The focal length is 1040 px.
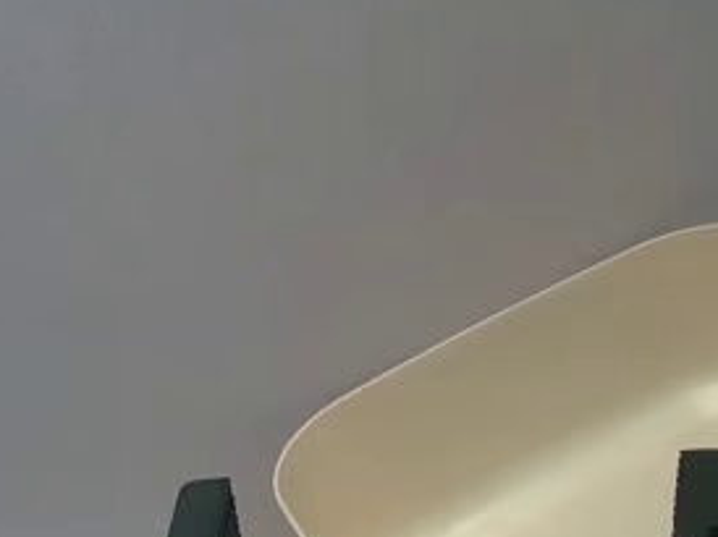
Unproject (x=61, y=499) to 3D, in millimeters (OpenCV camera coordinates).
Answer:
(-104, 81, 367)

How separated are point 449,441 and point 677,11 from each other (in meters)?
0.20

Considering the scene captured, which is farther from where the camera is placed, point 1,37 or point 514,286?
point 514,286

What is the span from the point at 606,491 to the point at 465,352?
3.24 inches

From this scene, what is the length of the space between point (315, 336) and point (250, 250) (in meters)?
0.04

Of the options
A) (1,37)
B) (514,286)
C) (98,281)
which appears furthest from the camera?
(514,286)

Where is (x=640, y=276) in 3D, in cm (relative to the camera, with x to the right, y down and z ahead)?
(12.2, 0.4, 44.1)

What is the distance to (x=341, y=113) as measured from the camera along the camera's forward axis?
0.38 m

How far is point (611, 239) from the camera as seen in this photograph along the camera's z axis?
1.462 feet

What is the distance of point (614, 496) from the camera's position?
41.1cm

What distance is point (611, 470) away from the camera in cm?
42.6

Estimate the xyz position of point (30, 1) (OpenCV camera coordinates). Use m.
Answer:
(-0.103, -0.084, 0.329)

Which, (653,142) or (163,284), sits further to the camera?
(653,142)

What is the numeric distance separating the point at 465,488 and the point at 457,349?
0.06 metres

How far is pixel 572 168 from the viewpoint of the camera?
0.43 meters

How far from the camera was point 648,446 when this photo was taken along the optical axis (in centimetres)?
43.3

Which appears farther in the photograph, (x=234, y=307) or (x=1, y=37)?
(x=234, y=307)

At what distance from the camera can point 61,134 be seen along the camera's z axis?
34.1 centimetres

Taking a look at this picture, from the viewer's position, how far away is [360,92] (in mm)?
382

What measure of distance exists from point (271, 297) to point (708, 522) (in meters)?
0.24

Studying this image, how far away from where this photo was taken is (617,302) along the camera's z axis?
438mm

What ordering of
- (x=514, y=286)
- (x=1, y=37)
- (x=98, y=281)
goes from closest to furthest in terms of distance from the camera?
1. (x=1, y=37)
2. (x=98, y=281)
3. (x=514, y=286)

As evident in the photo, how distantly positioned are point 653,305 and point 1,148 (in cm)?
27.2
